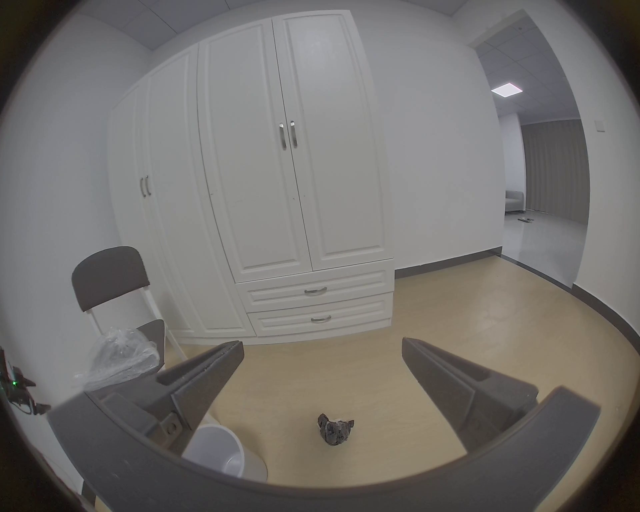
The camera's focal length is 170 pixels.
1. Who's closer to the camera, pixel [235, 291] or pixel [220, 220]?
pixel [220, 220]
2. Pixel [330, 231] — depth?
0.750 m
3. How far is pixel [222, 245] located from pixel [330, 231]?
0.508 m
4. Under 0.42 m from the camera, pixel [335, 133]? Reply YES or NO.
NO
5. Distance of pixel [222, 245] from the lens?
0.749 m
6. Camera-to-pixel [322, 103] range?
0.566 m
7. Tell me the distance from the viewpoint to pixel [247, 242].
0.752 m
